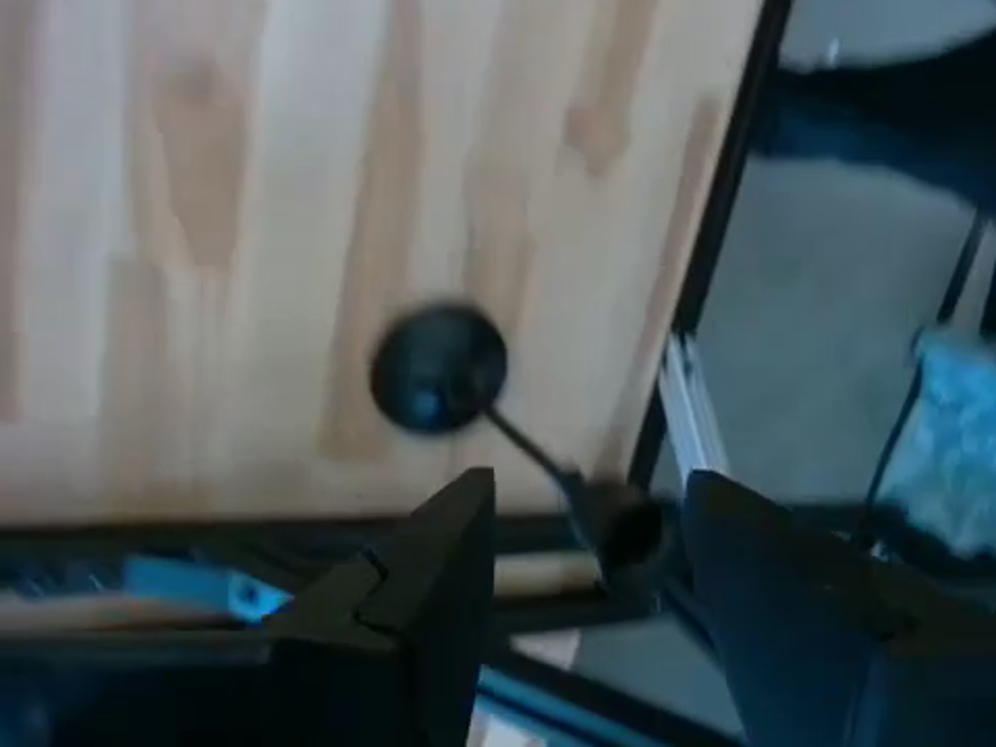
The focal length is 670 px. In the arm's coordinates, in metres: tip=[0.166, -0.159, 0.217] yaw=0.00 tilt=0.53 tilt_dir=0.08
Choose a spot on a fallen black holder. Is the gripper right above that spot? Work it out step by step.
Fallen black holder: at (440, 372)
Where the gripper would land: (306, 293)
Gap right in the image ~ 0.053 m
Gap up in the image ~ -0.040 m
Image right, in the arm's axes = (cos(yaw), sin(yaw)) = (cos(0.00), sin(0.00)) = (1.000, 0.000)
Image up, in the arm's axes = (-sin(yaw), cos(yaw)) = (0.000, 1.000)
Move = gap right * image right + gap up * image up = 0.053 * (1.000, 0.000) + (-0.040) * (0.000, 1.000) = (0.053, -0.040) m
New position = tip + move = (0.166, -0.159) + (0.053, -0.040) = (0.219, -0.199) m
Distance to move = sqrt(0.053**2 + (-0.040)**2) = 0.066 m
Lined up (within 0.02 m)? 0.066 >= 0.02, so no
